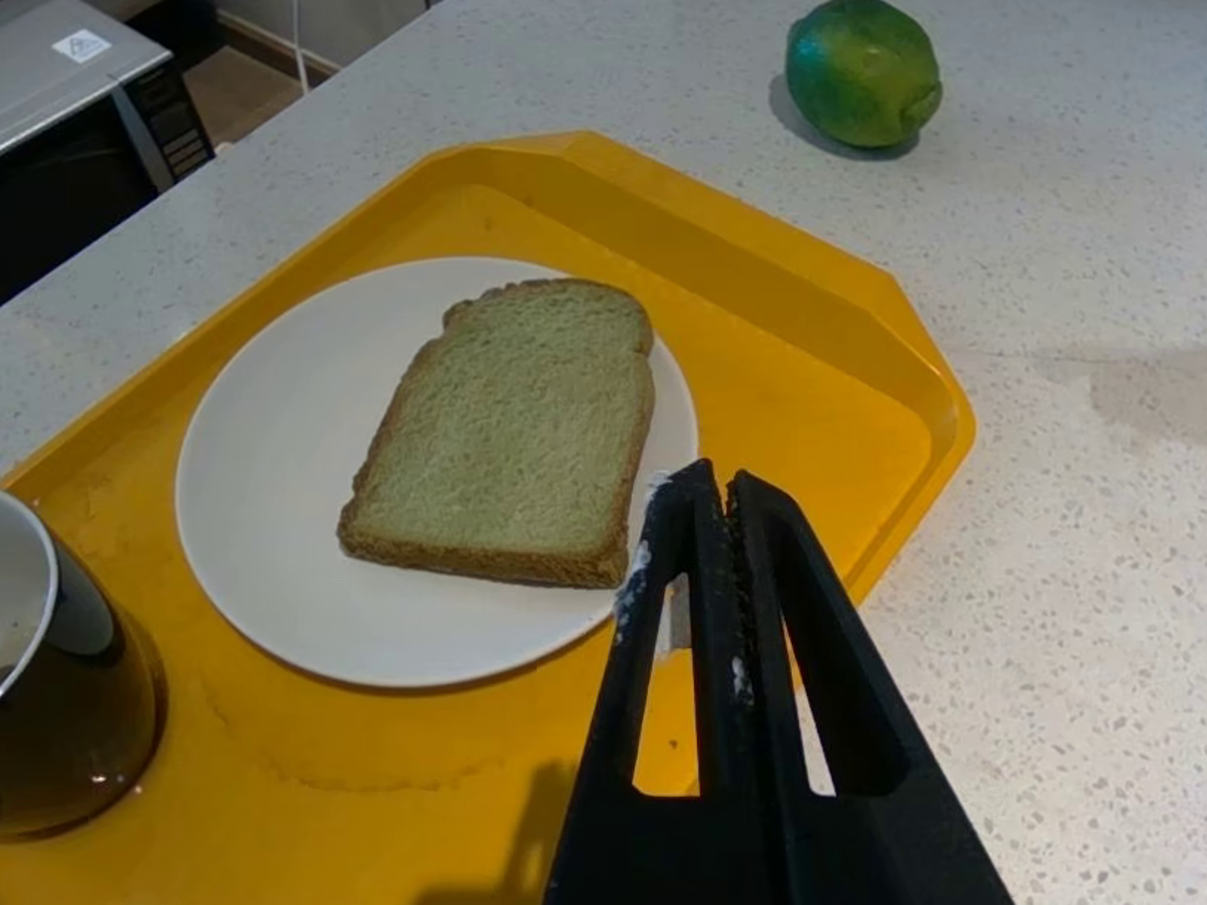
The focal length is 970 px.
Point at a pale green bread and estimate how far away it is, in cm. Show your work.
Position in the image: (495, 475)
Edges: (390, 406), (642, 448)
Apparent size = √((642 - 390)² + (448 - 406)²) = 255 px
Real size ≈ 10.0 cm
Depth = focal length · real size / apparent size = 970 · 10.0 / 255 = 38.0 cm
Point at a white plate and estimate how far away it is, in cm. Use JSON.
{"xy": [371, 623], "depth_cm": 34.4}
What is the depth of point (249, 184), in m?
0.49
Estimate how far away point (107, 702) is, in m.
0.29
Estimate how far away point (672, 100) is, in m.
0.52
